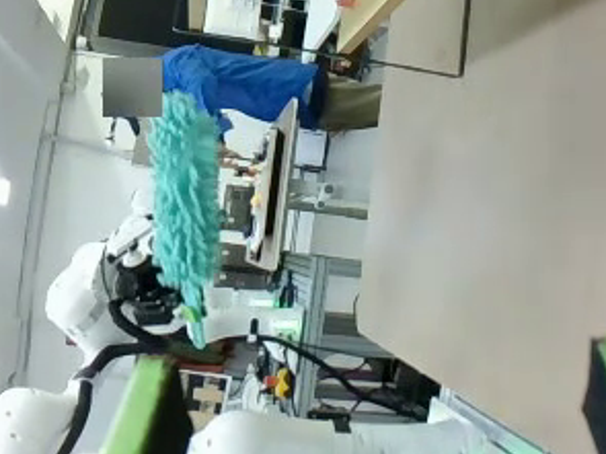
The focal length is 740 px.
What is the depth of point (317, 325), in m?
2.438
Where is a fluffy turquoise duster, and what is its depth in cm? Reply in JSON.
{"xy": [183, 140], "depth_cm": 87.6}
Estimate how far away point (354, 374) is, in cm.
281.2
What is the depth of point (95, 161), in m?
5.625
